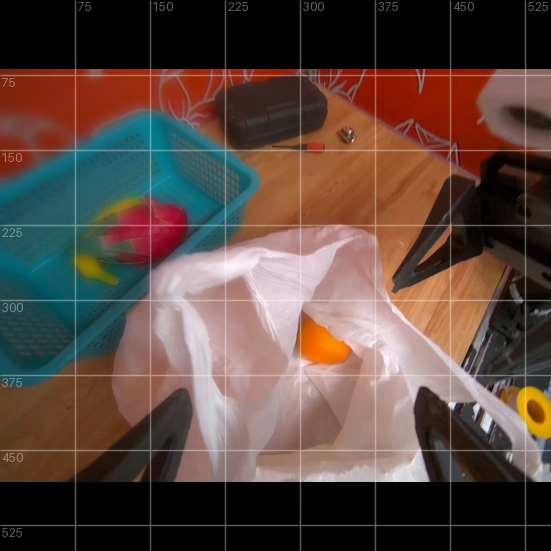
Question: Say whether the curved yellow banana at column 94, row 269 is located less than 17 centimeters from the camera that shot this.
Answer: Nope

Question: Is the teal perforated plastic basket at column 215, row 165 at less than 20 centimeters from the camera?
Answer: Nope

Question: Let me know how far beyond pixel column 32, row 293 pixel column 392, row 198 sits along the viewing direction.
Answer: Something like 10.3 centimeters.

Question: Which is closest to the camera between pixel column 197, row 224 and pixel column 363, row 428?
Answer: That would be pixel column 363, row 428.

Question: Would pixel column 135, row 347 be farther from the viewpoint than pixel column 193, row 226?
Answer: Nope

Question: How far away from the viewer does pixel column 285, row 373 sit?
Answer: I'd say 33.9 centimeters.

